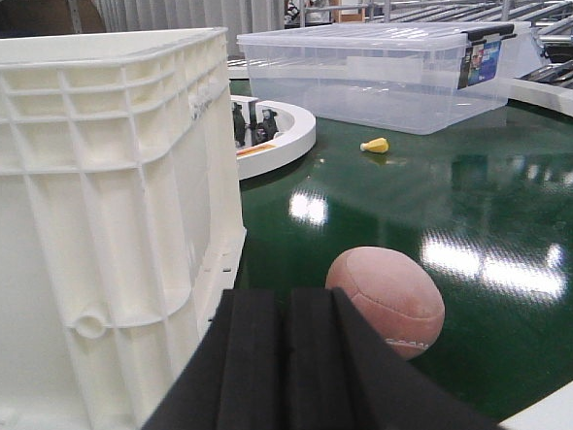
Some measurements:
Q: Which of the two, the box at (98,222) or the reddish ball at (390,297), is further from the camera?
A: reddish ball
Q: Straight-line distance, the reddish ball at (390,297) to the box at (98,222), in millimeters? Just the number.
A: 181
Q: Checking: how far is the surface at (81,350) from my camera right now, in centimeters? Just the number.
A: 26.5
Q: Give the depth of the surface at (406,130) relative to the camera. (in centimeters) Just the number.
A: 92.1
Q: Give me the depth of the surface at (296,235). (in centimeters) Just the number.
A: 54.0
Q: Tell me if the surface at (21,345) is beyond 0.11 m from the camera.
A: yes
